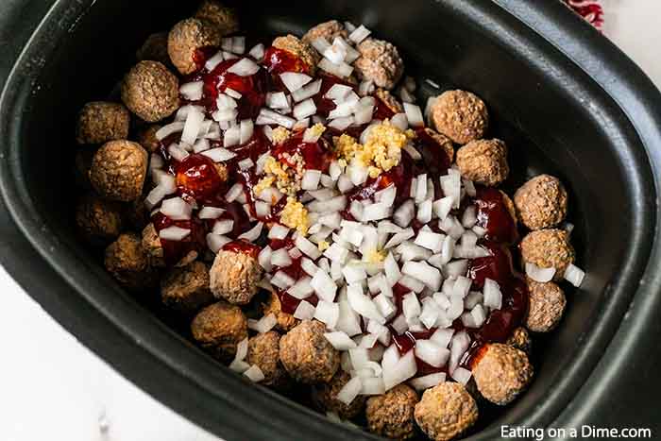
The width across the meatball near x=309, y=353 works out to 26 mm.
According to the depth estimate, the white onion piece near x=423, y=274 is 581 mm from the camera.
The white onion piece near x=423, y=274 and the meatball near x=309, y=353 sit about 63 mm from each other.
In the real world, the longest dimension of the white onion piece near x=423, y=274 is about 18 mm.
